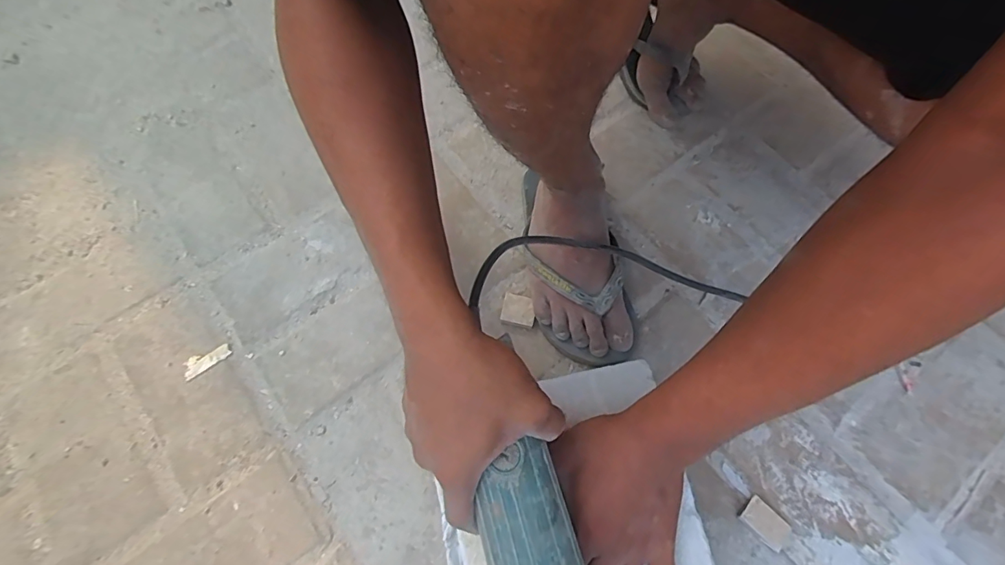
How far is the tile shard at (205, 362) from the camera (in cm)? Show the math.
Edges: (184, 374), (229, 346)
True size ≈ 5.7 cm
Apparent size = sqrt((229 - 184)^2 + (374 - 346)^2) = 53 px
Focal length ≈ 460 px
Distance from the camera = focal length * true size / apparent size = 460 * 5.7 / 53 = 49.5 cm
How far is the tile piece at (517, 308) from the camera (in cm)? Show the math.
Edges: (501, 309), (535, 316)
True size ≈ 3.8 cm
Apparent size = sqrt((535 - 501)^2 + (316 - 309)^2) = 35 px
Distance from the camera = focal length * true size / apparent size = 460 * 3.8 / 35 = 49.9 cm
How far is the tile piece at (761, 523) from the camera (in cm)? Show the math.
Edges: (746, 505), (787, 543)
True size ≈ 5.2 cm
Apparent size = sqrt((787 - 746)^2 + (543 - 505)^2) = 56 px
Distance from the camera = focal length * true size / apparent size = 460 * 5.2 / 56 = 42.7 cm
